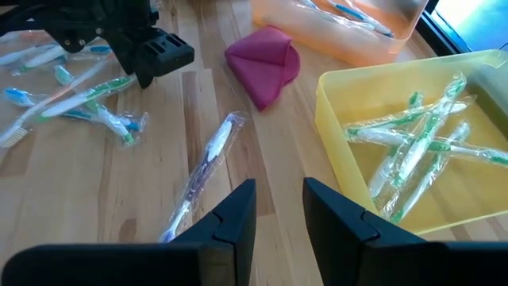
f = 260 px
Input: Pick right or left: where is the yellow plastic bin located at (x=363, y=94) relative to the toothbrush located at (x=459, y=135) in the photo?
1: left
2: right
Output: 1
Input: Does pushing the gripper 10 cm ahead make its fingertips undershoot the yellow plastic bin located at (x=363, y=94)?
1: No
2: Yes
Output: 2
